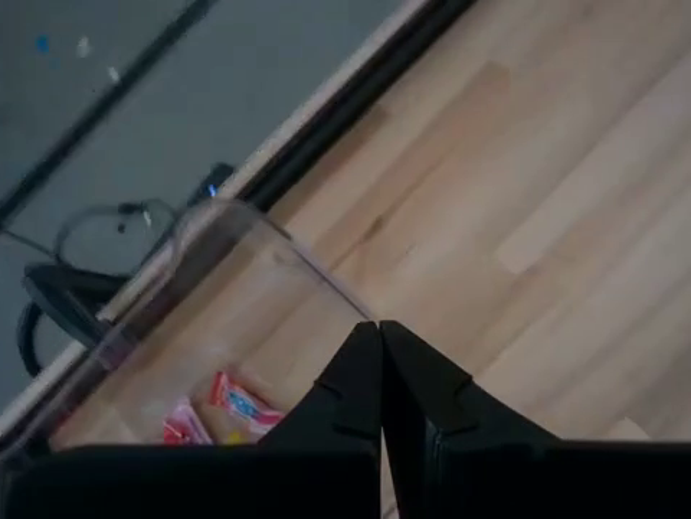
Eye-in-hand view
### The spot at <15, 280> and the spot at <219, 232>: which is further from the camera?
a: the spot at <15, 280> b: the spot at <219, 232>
a

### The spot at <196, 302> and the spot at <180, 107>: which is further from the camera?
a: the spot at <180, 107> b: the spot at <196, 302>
a

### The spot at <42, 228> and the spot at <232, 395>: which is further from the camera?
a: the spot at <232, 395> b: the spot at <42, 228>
b

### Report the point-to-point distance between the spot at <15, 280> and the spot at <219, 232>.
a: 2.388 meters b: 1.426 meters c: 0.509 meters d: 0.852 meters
b

